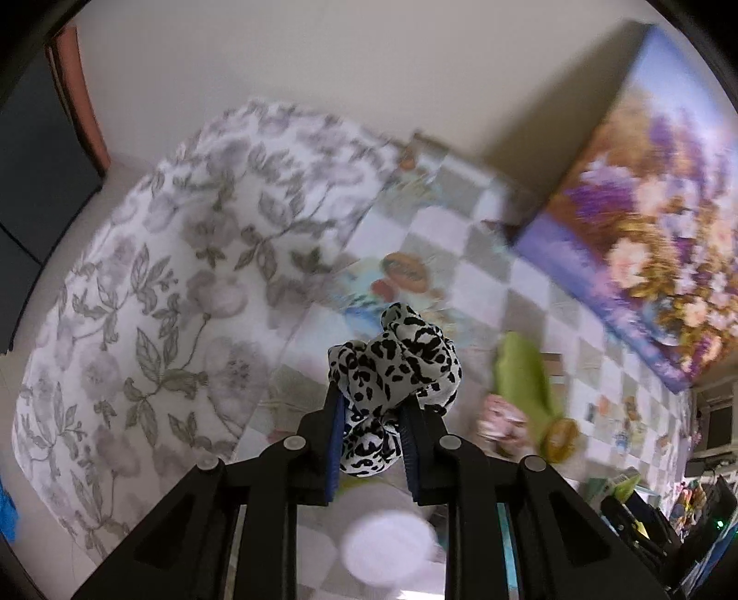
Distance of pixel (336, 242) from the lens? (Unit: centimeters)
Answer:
27.6
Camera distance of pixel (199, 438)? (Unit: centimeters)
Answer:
19.2
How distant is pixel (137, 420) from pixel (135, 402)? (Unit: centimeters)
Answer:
1.7
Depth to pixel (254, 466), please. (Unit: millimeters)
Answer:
66
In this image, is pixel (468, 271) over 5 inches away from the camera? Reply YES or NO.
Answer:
YES
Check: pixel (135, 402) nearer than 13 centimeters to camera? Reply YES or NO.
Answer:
NO
